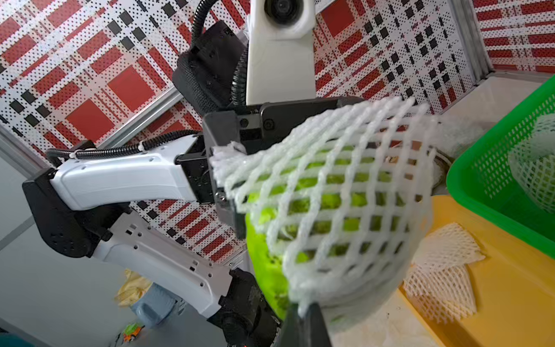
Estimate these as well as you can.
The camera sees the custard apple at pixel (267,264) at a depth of 10 cm.
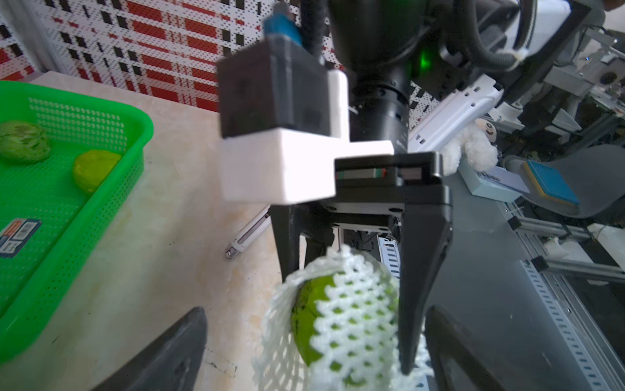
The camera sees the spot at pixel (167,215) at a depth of 40 cm.
